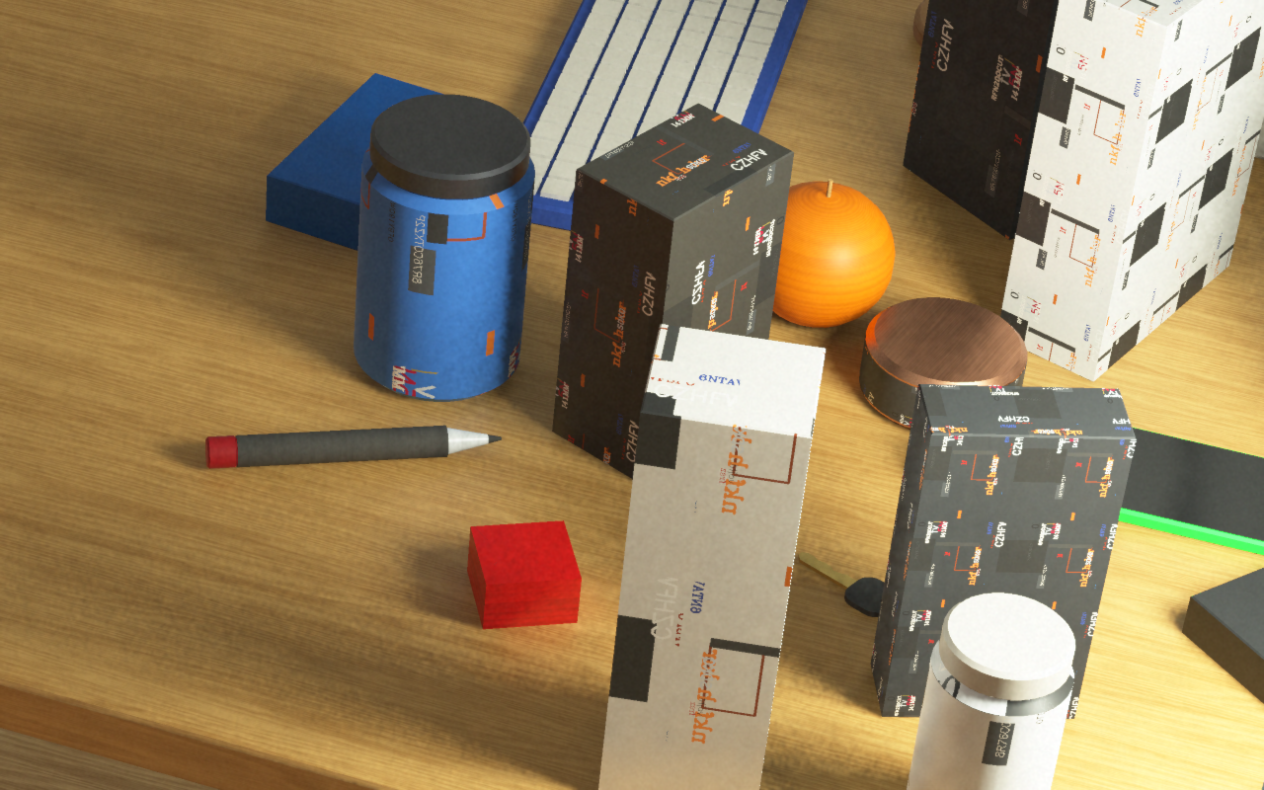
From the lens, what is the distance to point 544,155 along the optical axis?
1.868 m

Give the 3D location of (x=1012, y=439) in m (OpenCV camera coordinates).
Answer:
(0.166, 0.020, 1.438)

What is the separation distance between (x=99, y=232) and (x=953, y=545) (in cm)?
56.3

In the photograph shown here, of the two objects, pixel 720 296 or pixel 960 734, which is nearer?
pixel 960 734

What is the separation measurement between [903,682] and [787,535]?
17.4 cm

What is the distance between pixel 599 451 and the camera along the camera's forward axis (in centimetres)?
166.6

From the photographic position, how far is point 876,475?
1.680 meters

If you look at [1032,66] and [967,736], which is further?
[1032,66]

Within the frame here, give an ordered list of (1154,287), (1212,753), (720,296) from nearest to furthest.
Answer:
(1212,753)
(720,296)
(1154,287)

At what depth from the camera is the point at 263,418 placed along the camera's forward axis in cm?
167.3

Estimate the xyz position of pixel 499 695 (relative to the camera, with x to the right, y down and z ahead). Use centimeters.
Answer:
(-6.1, 13.8, 151.8)

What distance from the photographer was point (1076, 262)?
173.4 centimetres

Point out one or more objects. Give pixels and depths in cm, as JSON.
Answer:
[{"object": "key", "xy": [855, 592], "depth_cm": 159.7}]

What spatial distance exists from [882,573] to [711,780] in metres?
0.201

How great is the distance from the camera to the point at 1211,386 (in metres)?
1.770

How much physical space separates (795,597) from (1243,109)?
399 millimetres

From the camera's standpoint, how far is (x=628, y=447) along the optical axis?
165.0 cm

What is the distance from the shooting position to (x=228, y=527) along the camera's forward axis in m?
1.600
